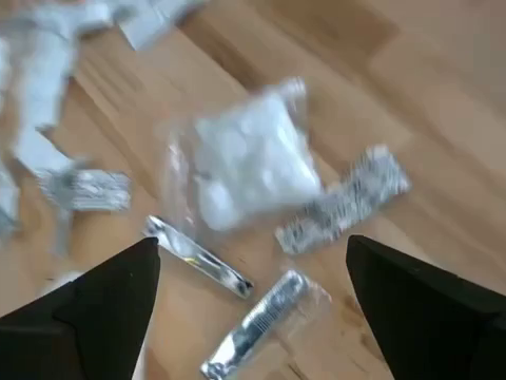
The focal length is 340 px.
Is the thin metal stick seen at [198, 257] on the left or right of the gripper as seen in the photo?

Left

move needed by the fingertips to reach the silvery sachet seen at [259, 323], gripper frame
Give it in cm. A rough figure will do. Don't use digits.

One centimetre to the right, eight centimetres down, six centimetres forward

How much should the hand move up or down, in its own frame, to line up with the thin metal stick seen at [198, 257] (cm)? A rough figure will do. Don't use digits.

Six centimetres down

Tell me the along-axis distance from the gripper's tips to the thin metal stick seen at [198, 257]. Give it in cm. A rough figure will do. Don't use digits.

Nine centimetres

